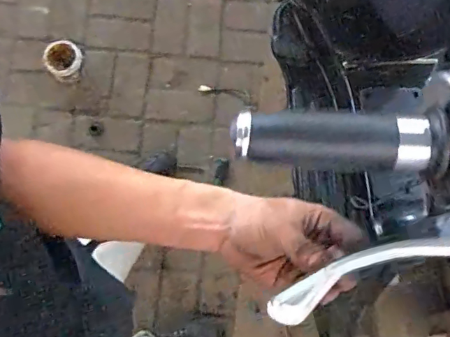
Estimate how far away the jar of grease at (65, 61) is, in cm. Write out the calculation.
Edges: (62, 39), (62, 82)
True size ≈ 12.7 cm
Size in pixels = 82 − 39 = 43 px
Focal length ≈ 450 px
Distance from the camera = focal length × true size ÷ size in pixels = 450 × 12.7 ÷ 43 = 132.9 cm
